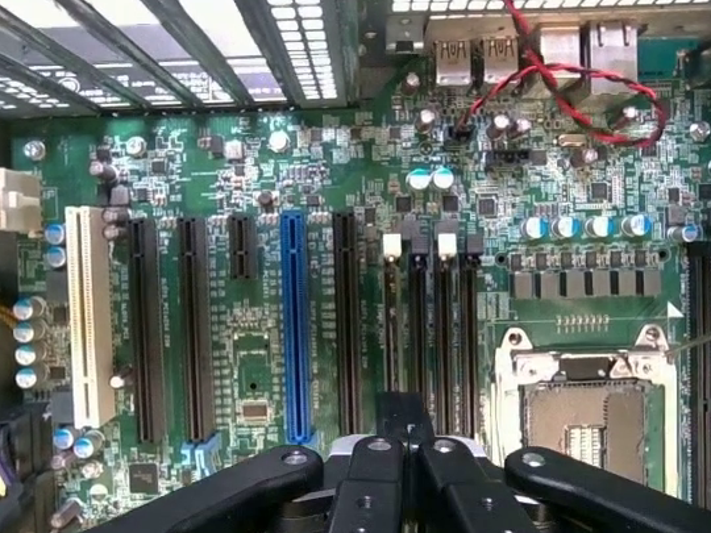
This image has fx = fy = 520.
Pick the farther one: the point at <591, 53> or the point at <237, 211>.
the point at <237, 211>
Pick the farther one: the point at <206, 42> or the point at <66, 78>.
the point at <66, 78>
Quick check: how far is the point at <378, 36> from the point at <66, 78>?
10.7 centimeters
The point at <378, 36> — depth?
18.5 centimeters
